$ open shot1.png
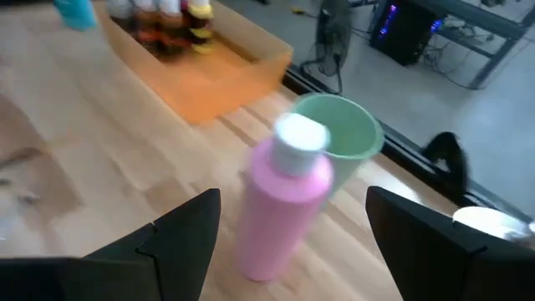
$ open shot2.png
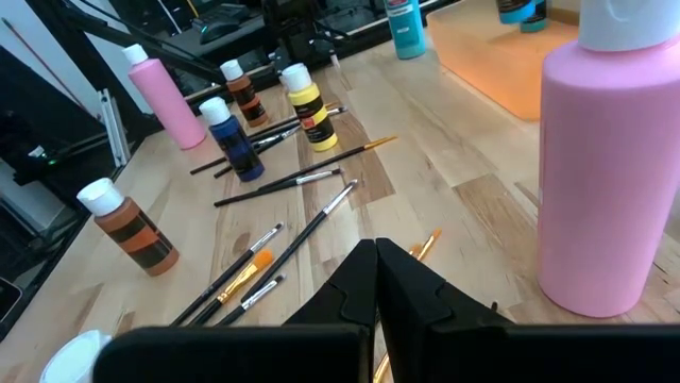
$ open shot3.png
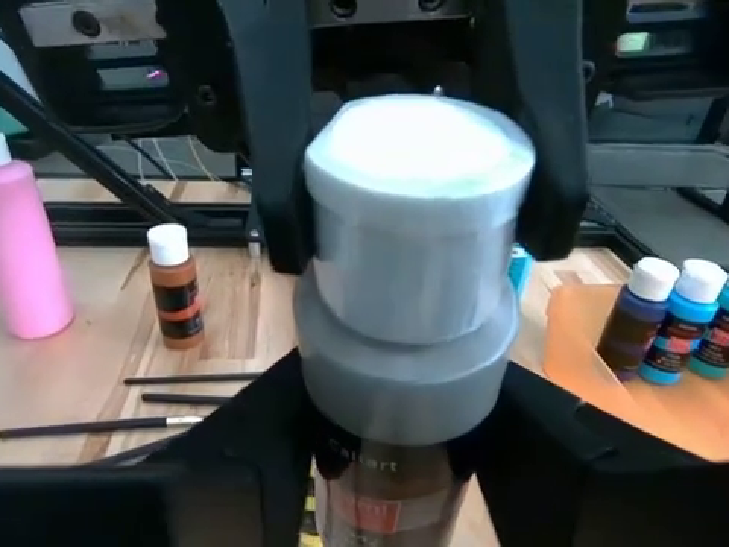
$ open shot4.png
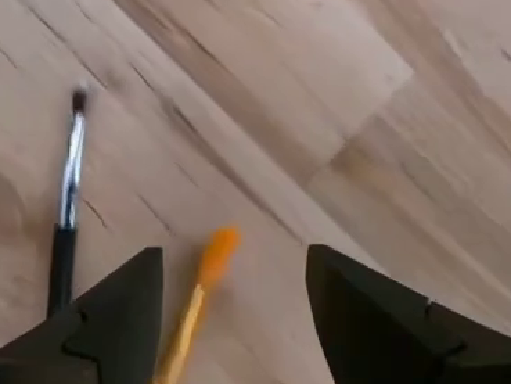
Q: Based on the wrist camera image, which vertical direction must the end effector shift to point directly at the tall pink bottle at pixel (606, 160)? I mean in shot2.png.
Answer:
up
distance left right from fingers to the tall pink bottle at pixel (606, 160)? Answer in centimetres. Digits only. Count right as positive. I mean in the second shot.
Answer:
+8.7
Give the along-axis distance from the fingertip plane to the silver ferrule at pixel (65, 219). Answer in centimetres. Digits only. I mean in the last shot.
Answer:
2.0
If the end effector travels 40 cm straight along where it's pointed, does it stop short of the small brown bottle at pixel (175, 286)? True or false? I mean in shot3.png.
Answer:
False
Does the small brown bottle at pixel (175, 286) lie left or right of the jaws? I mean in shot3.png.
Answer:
left
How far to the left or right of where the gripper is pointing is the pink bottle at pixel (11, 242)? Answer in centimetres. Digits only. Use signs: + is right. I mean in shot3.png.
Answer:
-25.4
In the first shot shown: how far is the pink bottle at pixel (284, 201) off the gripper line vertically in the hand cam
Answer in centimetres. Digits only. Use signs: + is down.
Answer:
+1.9
